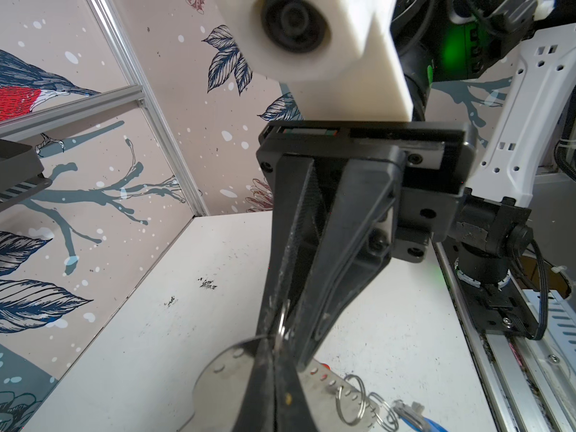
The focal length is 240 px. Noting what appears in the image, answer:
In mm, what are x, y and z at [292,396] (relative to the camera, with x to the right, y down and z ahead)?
(1, 46, 68)

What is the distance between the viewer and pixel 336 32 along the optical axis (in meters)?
0.068

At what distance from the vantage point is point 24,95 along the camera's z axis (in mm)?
459

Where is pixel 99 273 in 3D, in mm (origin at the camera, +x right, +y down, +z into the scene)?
(-476, 135, 583)

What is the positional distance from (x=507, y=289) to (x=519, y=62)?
0.298 meters

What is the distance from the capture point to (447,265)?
46.2cm

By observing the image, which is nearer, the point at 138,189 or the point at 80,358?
the point at 80,358

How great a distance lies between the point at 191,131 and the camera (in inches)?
29.43

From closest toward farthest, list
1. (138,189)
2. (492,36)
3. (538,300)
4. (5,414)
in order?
(492,36) → (538,300) → (5,414) → (138,189)

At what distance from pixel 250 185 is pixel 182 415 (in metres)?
0.588

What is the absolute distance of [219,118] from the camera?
0.701 m

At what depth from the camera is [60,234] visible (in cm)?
51.1

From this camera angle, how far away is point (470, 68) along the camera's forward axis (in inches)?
6.65

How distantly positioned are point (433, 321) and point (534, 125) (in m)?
0.277

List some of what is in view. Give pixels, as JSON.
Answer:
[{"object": "blue-tag key", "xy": [424, 423]}]

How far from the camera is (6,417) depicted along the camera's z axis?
16.19 inches

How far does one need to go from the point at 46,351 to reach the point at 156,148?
556 millimetres

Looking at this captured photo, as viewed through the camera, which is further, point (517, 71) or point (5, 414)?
point (5, 414)
